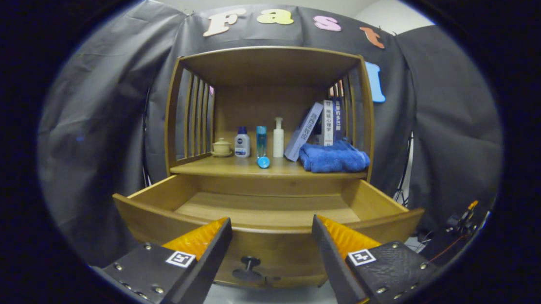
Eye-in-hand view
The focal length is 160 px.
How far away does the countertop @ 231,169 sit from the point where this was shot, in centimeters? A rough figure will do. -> 42
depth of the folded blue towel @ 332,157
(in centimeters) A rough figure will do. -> 36
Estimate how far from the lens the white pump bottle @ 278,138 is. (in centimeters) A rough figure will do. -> 66
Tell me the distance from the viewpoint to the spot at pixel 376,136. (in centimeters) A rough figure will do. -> 74
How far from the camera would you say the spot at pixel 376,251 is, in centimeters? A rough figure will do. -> 6
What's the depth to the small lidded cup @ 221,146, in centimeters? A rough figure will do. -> 64
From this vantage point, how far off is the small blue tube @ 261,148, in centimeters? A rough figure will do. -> 66
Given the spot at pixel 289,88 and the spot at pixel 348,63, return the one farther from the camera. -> spot at pixel 289,88
